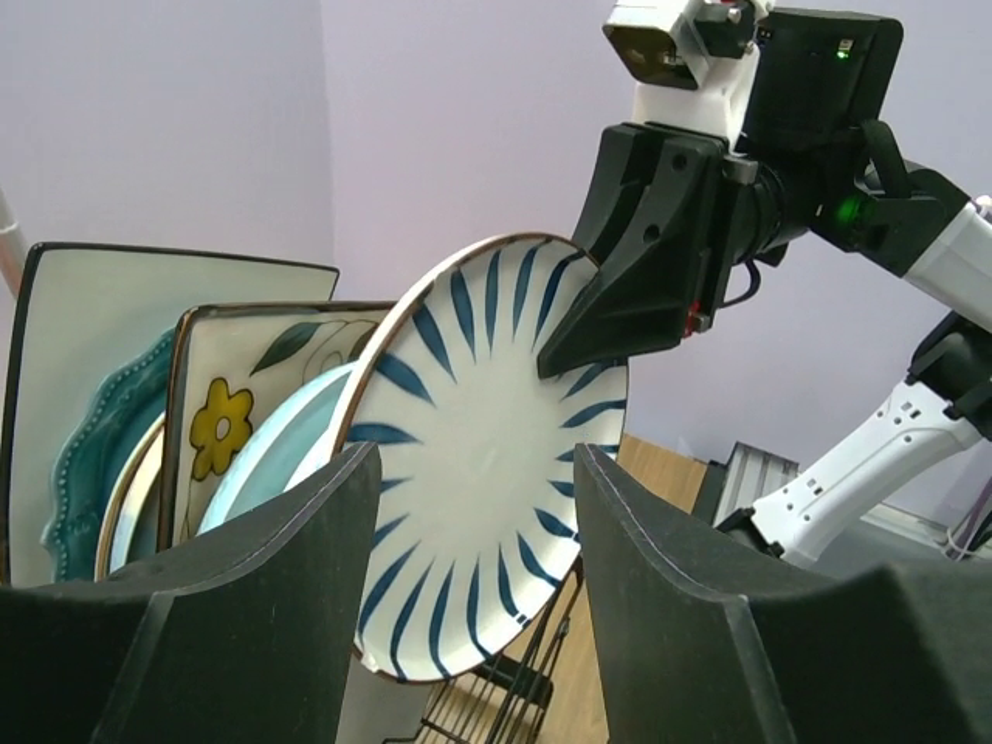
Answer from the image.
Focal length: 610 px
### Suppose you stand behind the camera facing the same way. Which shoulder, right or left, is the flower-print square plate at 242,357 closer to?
left

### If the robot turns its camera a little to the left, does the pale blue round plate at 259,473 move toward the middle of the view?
yes

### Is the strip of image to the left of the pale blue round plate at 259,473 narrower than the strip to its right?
yes

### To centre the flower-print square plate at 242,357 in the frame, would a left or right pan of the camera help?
left

